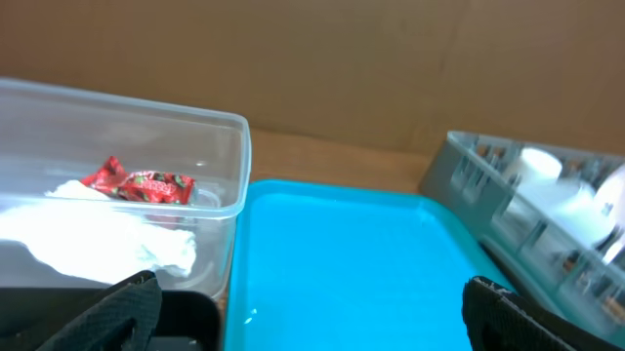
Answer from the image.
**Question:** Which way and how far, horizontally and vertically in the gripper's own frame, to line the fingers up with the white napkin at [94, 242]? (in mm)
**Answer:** Left by 173 mm, then down by 84 mm.

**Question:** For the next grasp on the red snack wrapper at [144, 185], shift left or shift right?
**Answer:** Left.

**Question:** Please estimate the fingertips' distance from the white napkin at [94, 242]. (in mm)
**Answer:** 231 mm.

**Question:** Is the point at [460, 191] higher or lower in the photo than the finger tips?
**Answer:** Higher.

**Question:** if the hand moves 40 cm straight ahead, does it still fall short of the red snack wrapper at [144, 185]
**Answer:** Nope.

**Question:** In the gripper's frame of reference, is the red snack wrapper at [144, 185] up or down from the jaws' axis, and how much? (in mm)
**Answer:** Down by 69 mm.

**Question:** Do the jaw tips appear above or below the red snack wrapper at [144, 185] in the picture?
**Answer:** Below.

